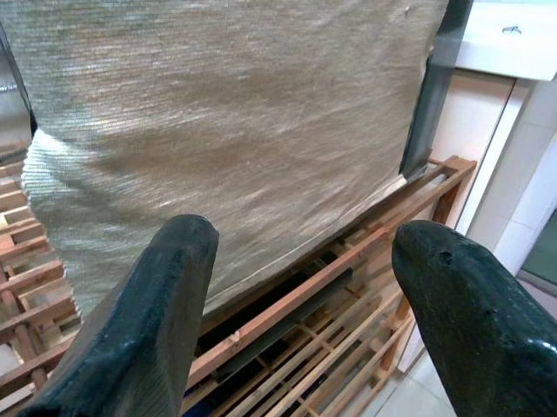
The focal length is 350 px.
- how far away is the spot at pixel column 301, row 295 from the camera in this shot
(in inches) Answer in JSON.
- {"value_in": 11.9}
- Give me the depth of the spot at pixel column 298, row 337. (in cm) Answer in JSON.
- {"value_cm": 49.3}
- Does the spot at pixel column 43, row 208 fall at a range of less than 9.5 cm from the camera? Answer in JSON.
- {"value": false}
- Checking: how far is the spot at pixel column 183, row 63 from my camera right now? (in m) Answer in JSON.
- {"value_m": 0.159}
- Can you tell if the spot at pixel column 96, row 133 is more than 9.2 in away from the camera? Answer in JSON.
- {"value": false}
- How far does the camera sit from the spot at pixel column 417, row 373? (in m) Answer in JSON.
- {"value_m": 0.902}
